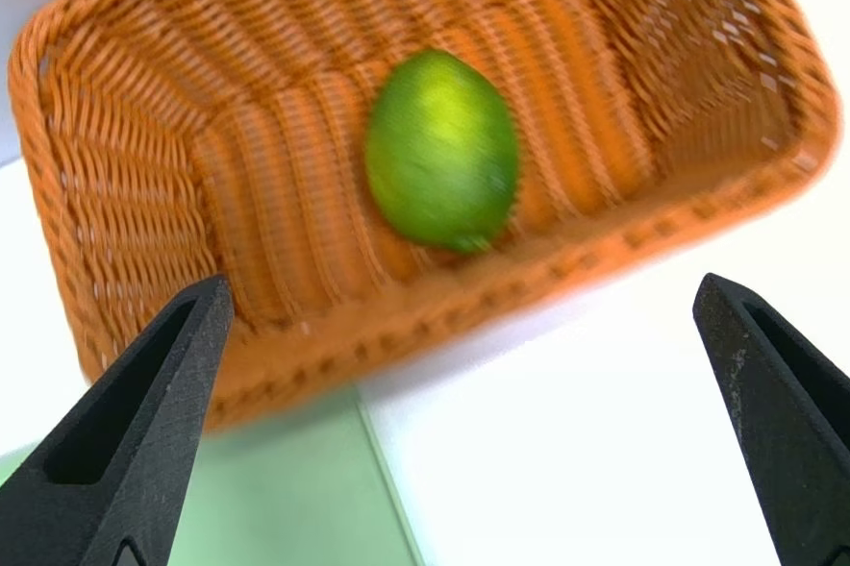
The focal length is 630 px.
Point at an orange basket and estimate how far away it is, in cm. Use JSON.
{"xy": [112, 213], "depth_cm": 28.1}
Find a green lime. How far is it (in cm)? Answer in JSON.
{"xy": [440, 152], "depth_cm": 28.0}
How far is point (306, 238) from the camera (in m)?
0.32
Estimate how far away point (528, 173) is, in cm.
30.7
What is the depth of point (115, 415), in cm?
8.8
